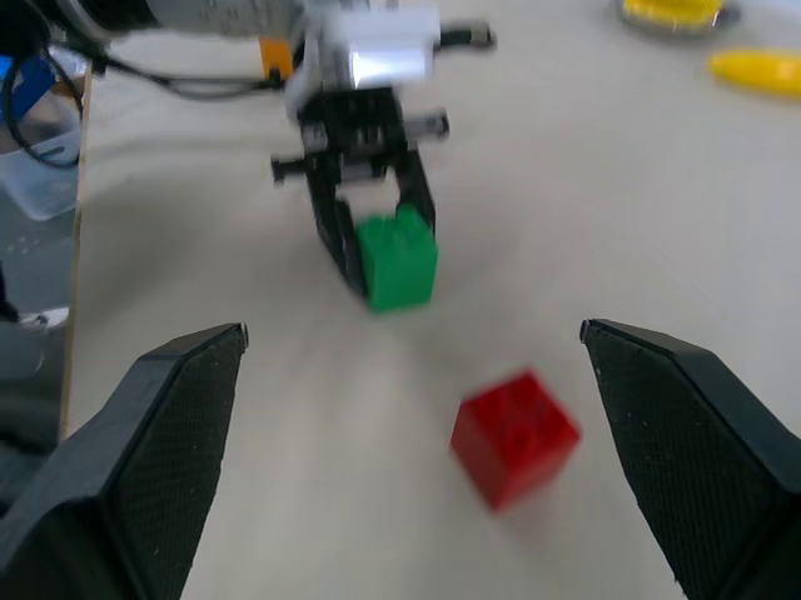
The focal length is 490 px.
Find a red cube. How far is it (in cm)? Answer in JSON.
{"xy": [513, 435], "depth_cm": 16.6}
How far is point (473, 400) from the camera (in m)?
0.175
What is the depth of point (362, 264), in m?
0.244
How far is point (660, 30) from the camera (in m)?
0.532
